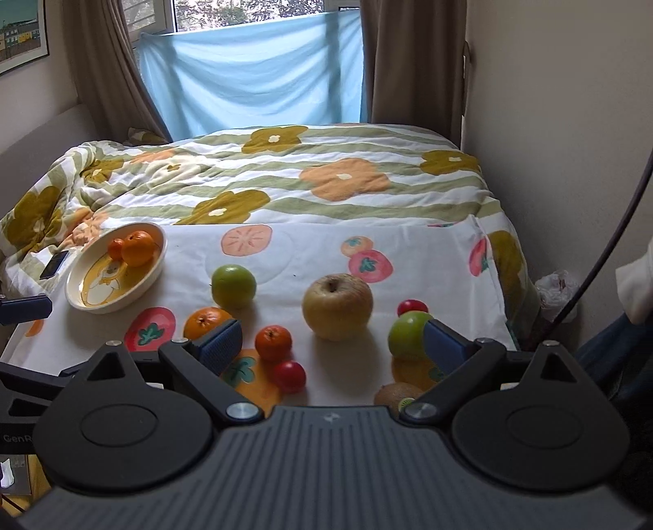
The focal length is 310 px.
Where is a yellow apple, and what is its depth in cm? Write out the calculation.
Pixel: (337, 307)
Edges: (302, 312), (373, 303)
Size in the image = √((373 − 302)² + (312 − 303)²) = 72 px
Actual size ≈ 7.1 cm
Depth = focal length × actual size ÷ size in the image = 310 × 7.1 ÷ 72 = 30.6 cm
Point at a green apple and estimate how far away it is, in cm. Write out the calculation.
Pixel: (233, 286)
Edges: (233, 264), (233, 311)
Size in the image = 311 − 264 = 47 px
Actual size ≈ 5.4 cm
Depth = focal length × actual size ÷ size in the image = 310 × 5.4 ÷ 47 = 35.6 cm
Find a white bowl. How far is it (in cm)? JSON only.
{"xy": [78, 285], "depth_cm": 36.3}
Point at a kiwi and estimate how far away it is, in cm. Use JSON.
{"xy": [398, 394], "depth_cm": 23.3}
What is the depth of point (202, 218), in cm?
82.2
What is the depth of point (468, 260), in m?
0.394
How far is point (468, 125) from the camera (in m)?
1.284
